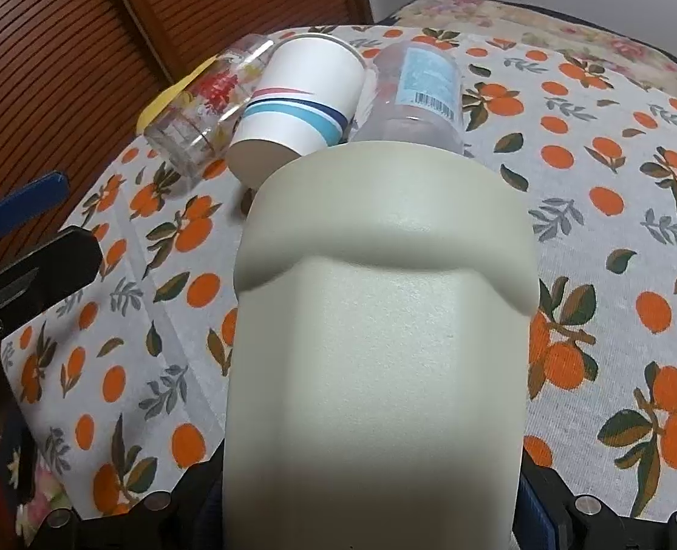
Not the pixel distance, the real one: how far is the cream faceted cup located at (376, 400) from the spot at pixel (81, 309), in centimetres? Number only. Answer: 24.4
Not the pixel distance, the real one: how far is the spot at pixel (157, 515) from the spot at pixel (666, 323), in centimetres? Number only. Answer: 19.9
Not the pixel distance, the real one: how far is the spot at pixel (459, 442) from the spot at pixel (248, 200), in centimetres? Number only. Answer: 19.2
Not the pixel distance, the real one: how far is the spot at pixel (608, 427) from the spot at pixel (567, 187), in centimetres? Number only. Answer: 12.5
